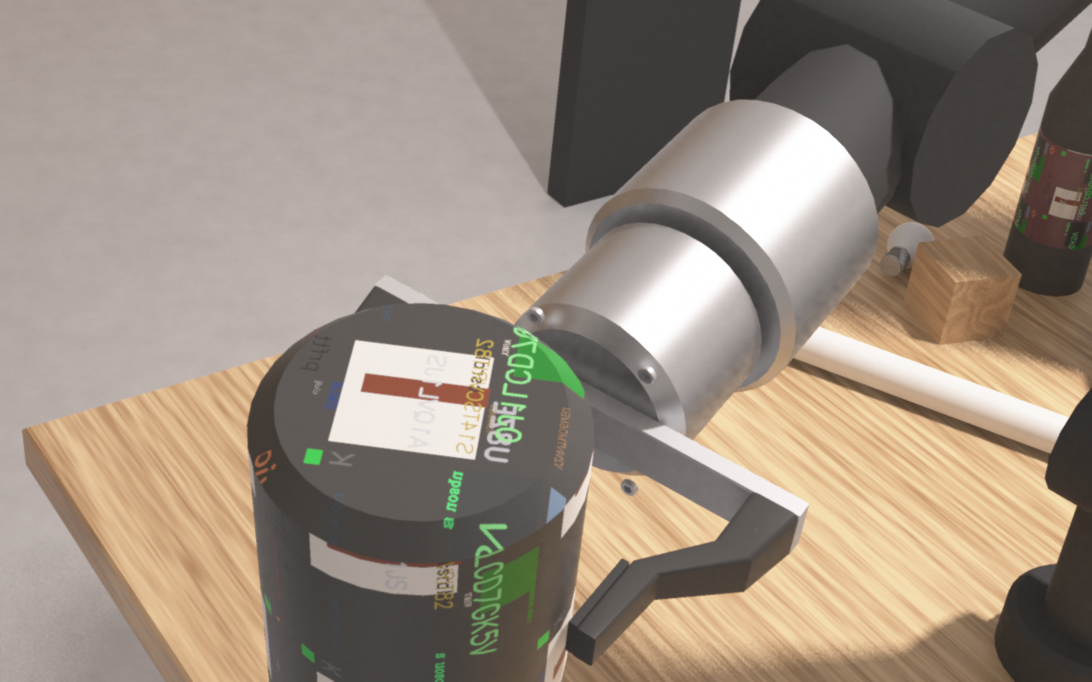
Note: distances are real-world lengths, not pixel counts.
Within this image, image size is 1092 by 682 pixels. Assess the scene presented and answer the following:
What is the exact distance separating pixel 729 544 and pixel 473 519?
9.1 centimetres

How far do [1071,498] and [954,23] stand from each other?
0.393 metres

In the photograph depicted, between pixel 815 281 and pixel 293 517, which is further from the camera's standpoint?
pixel 815 281

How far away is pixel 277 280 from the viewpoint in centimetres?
270.2

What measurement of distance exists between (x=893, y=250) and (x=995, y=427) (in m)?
0.188

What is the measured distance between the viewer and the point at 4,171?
290.1 centimetres

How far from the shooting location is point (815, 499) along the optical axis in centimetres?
100.7

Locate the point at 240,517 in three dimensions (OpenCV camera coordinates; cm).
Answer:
(-17.1, 9.8, 94.9)

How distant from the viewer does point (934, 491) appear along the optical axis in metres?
1.024

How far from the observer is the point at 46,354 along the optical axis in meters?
2.489

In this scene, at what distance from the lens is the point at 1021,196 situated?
3.967ft

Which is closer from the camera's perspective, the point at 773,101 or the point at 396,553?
the point at 396,553

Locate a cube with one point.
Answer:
[961,289]

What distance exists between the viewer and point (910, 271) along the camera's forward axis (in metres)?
1.231

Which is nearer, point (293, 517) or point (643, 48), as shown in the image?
point (293, 517)

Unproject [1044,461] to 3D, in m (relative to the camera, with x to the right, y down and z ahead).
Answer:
(0.310, 0.075, 1.058)

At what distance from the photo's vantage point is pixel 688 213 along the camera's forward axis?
458 mm

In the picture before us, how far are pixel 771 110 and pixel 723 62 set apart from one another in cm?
256.2
